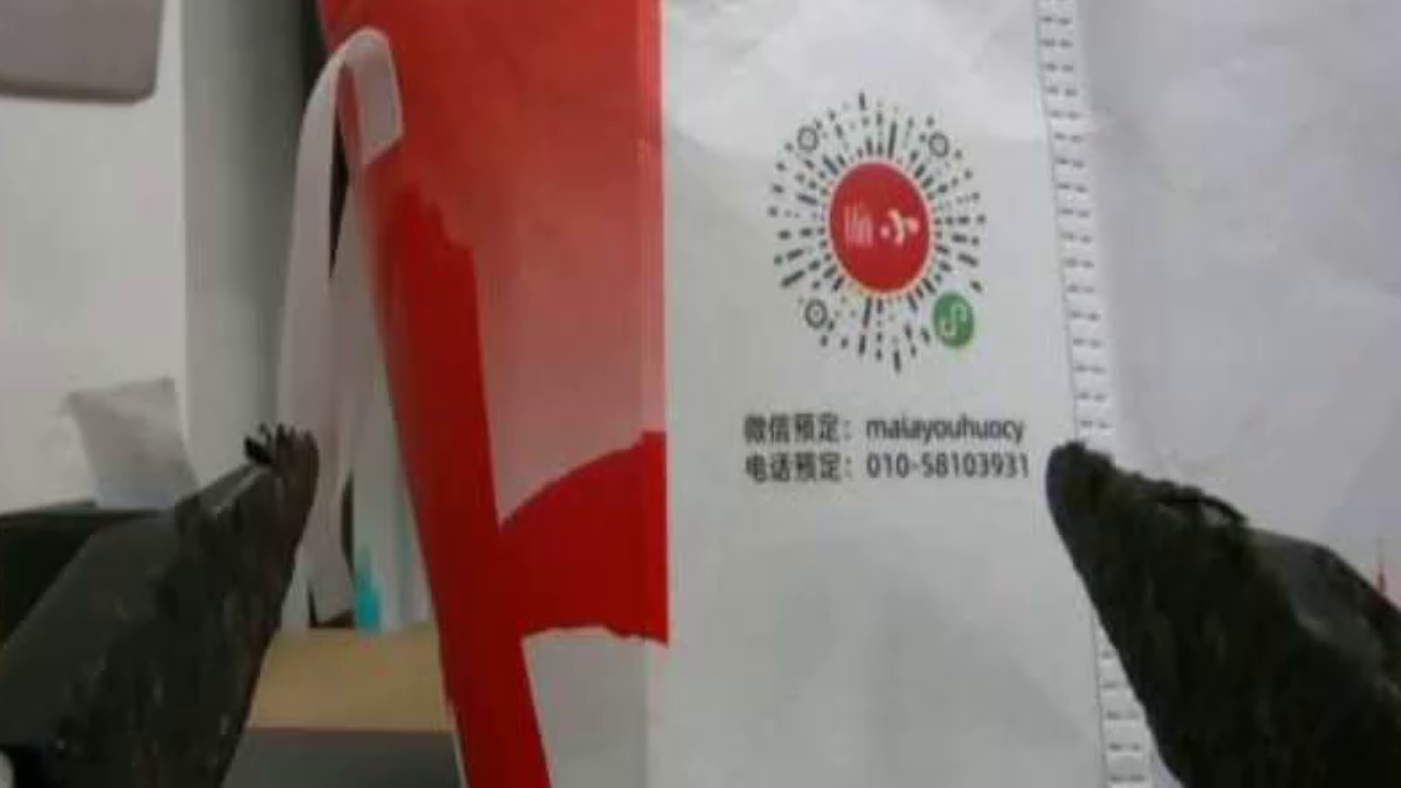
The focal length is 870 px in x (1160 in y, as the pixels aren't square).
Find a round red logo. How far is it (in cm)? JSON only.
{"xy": [879, 216], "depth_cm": 18.7}
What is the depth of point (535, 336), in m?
0.20
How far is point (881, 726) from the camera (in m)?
0.18
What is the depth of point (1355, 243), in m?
0.18
